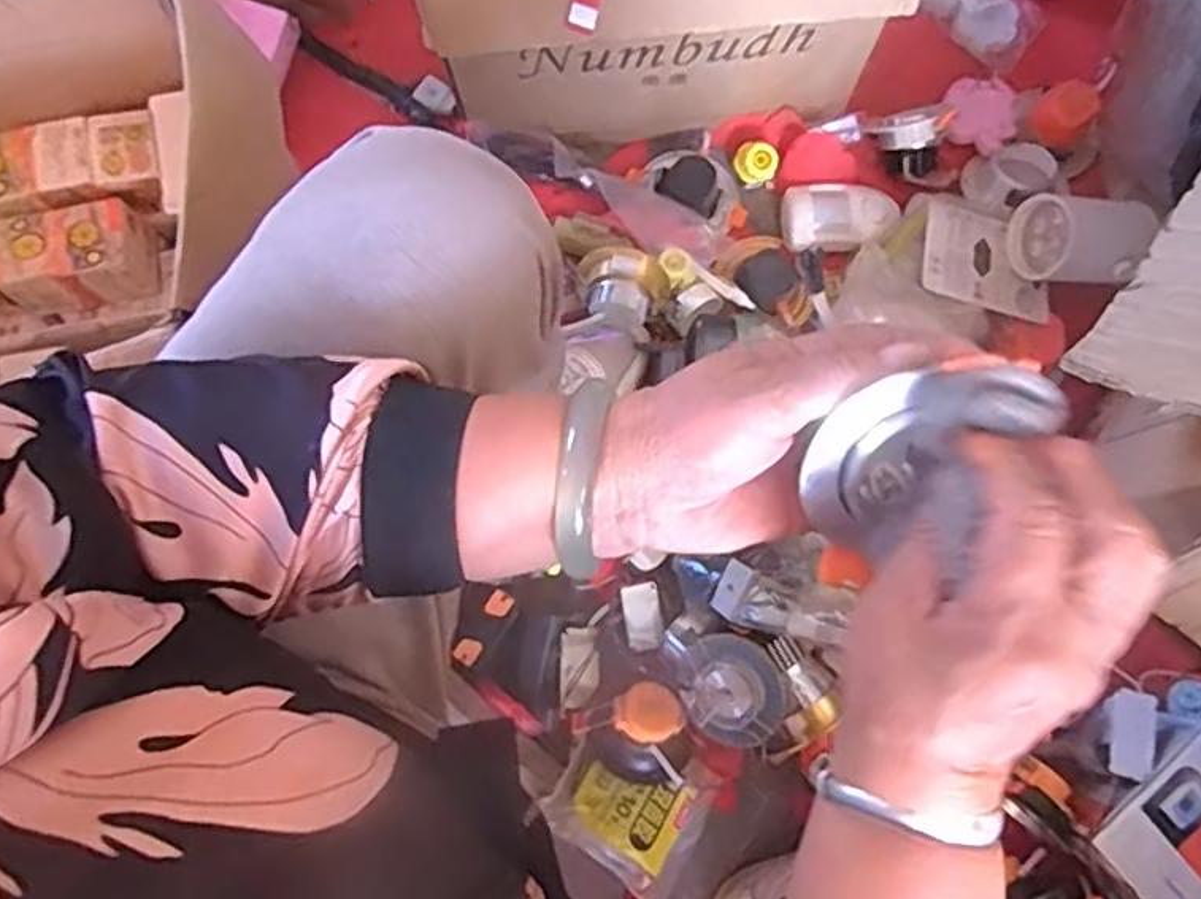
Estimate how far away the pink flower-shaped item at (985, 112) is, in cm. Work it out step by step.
Edges: (982, 78), (982, 155)
Real size ≈ 7.3 cm
Apparent size = 155 - 78 = 77 px
Focal length ≈ 900 px
Depth = focal length · real size / apparent size = 900 · 7.3 / 77 = 85.3 cm
